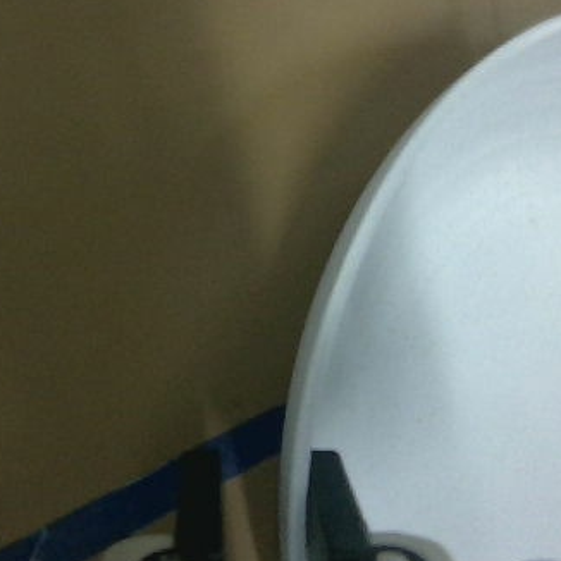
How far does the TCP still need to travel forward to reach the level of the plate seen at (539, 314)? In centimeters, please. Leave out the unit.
4.8
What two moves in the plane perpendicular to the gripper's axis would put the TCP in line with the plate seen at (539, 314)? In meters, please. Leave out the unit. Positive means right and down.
(0.074, -0.027)
